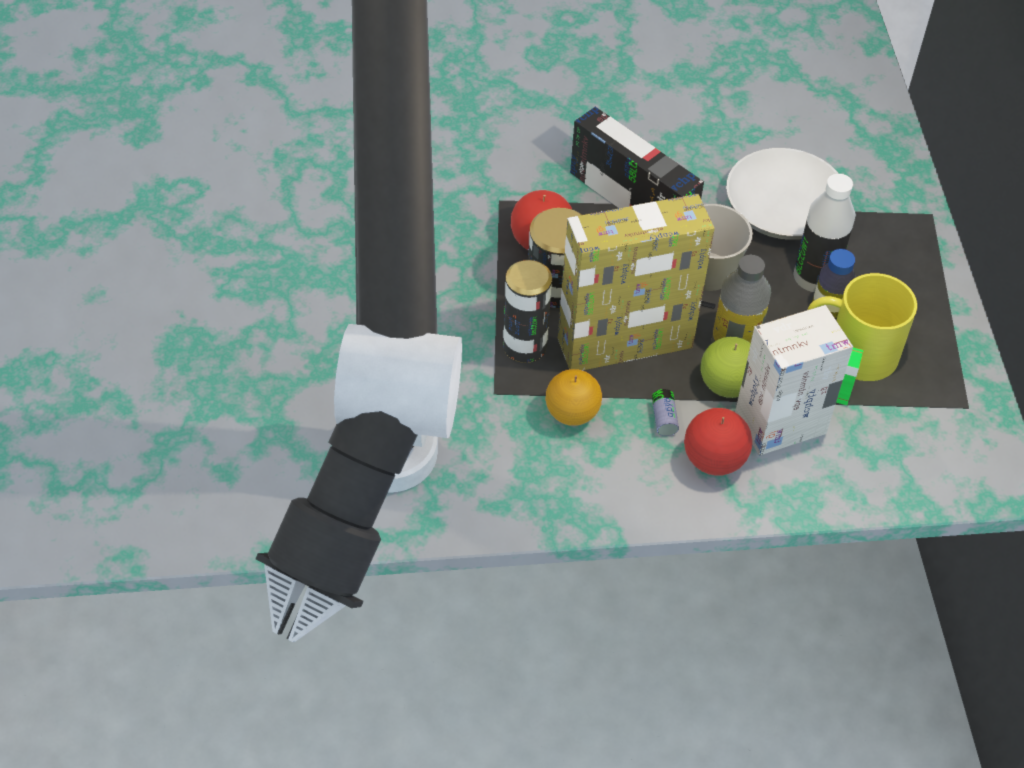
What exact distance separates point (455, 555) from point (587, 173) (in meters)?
0.594

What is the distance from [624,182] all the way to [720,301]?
0.246 m

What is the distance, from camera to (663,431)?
1.967m

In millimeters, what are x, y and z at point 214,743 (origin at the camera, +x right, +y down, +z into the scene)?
(-460, 555, 2602)

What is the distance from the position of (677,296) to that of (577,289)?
13.2 centimetres

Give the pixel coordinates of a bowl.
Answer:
(777,189)

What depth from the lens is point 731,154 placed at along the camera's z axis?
2263 millimetres

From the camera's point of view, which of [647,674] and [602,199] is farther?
[647,674]

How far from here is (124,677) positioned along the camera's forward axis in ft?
8.745

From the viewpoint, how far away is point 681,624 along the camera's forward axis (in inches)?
108.42

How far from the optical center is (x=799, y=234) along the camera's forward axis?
2124mm

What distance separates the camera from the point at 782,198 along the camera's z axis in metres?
2.208

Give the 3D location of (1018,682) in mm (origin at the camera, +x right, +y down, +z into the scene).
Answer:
(734, 433, 2441)

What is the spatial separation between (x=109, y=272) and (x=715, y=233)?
0.761 m

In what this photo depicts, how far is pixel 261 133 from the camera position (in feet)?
7.414

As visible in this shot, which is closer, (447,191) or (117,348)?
(117,348)

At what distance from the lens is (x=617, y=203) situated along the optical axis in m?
2.189

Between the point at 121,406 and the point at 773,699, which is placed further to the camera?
the point at 773,699
